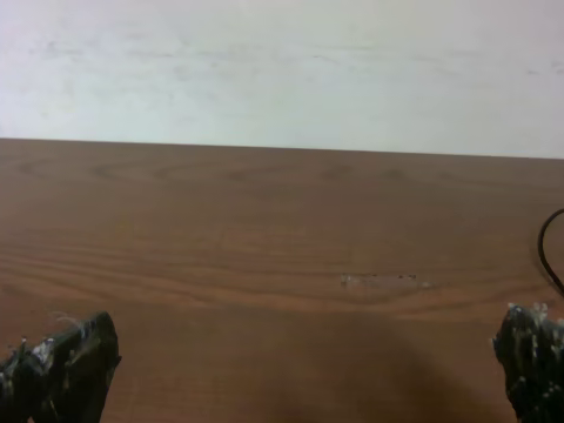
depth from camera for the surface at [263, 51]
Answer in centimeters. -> Approx. 53.9 centimeters.
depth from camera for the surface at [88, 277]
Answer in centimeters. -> Approx. 36.1 centimeters.
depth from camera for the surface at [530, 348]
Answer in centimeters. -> Approx. 8.0 centimeters.
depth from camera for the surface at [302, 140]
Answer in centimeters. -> Approx. 60.3 centimeters.
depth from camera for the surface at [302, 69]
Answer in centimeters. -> Approx. 54.8 centimeters.
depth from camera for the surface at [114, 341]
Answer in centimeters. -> Approx. 9.7 centimeters.
